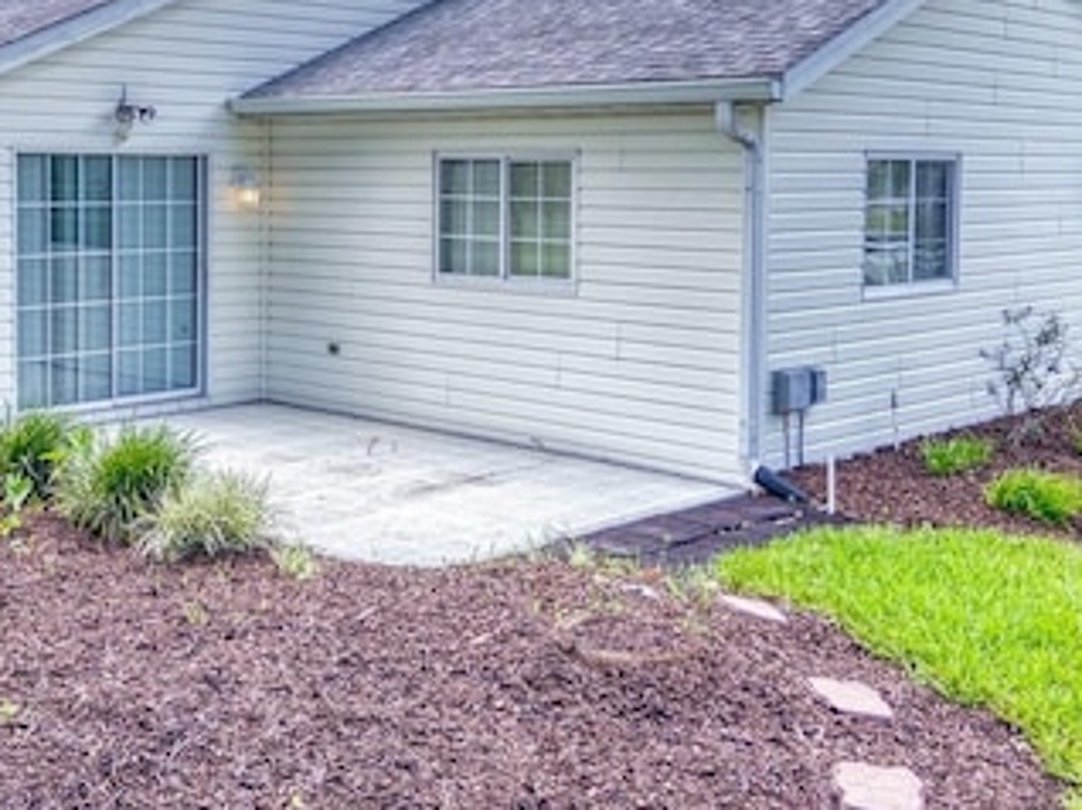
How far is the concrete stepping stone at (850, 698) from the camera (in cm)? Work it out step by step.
Edges: (812, 692), (890, 704)
Actual size: about 27.8 cm
Size in pixels = sqrt((890 - 812)^2 + (704 - 692)^2) = 79 px
Focal length: about 1380 px
Distance from the camera = focal length * actual size / size in pixels = 1380 * 27.8 / 79 = 485.6 cm
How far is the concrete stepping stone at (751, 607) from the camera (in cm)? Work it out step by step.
Edges: (717, 596), (786, 616)
Actual size: about 30.3 cm
Size in pixels = sqrt((786 - 717)^2 + (616 - 596)^2) = 72 px
Distance from the camera = focal length * actual size / size in pixels = 1380 * 30.3 / 72 = 580.8 cm
